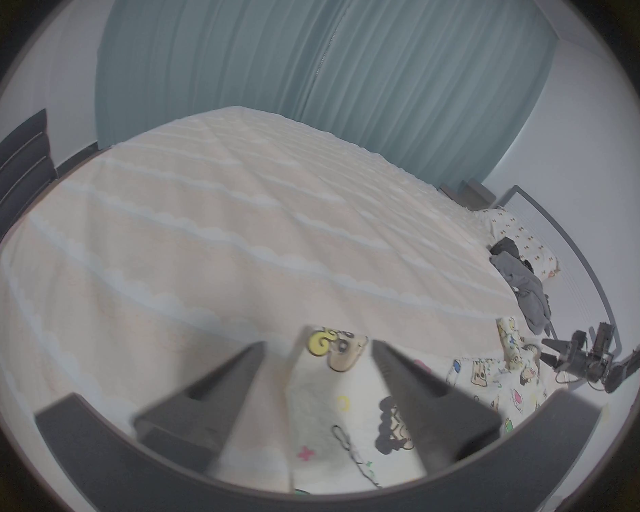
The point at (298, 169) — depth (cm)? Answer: 30.8 centimetres
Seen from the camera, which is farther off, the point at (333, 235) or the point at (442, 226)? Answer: the point at (442, 226)
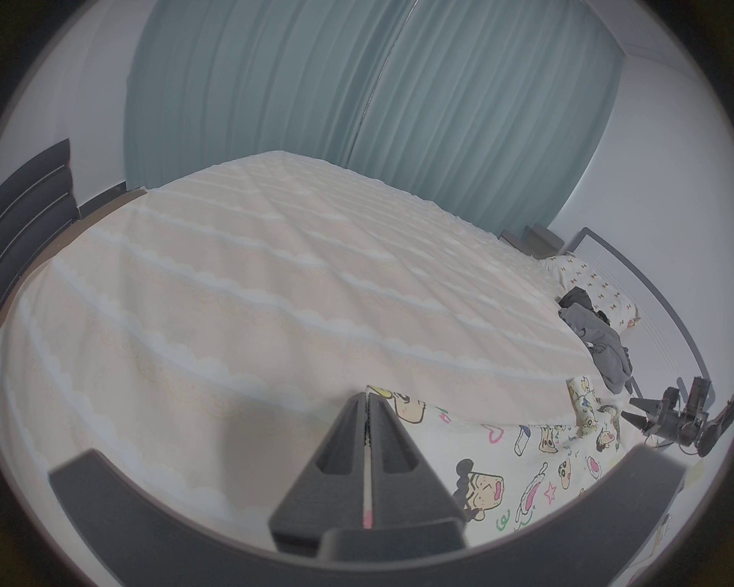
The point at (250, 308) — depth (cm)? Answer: 15.6 centimetres
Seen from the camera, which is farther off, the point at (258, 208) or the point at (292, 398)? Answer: the point at (258, 208)
